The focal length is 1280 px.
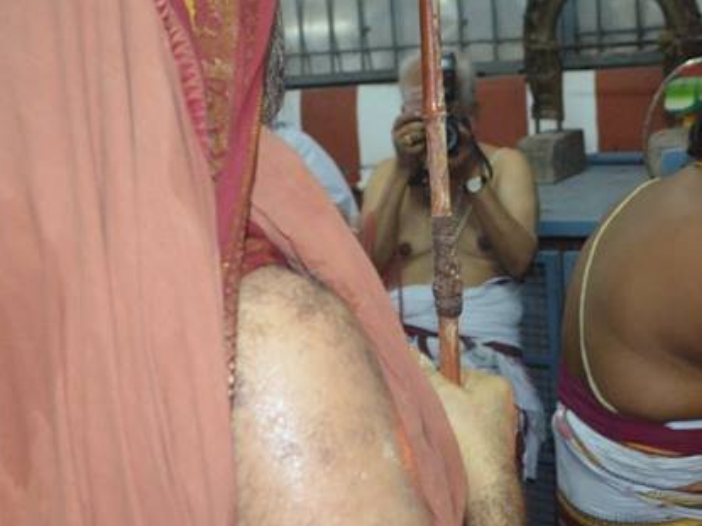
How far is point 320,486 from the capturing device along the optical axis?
43.5 inches

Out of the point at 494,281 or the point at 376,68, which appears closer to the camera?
the point at 494,281

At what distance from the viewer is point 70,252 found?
3.63 ft

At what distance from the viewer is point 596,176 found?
6.94m

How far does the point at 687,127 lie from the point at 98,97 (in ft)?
11.3

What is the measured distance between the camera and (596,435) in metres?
3.42

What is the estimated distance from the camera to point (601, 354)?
11.1 feet

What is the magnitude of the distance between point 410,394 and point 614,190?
5.04 m

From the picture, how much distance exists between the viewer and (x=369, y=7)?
10.8m

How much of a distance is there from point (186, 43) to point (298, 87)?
10004 millimetres

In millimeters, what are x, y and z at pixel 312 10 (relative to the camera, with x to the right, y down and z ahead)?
(-321, -2153, 11153)

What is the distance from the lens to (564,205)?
5.66 m

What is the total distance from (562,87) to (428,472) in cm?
747

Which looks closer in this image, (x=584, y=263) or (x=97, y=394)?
(x=97, y=394)

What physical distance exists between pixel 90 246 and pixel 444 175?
57 centimetres

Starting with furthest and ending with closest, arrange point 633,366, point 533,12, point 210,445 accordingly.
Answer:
point 533,12 → point 633,366 → point 210,445

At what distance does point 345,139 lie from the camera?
10.7 metres

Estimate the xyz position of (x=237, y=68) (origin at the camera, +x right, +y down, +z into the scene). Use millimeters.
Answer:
(-105, -181, 1224)

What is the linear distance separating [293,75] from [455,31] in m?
1.62

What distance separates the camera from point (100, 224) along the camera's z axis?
112 cm

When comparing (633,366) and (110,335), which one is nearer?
(110,335)

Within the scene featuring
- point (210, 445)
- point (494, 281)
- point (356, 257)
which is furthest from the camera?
point (494, 281)

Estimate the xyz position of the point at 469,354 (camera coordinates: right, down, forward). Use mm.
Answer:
(441, 339, 4739)
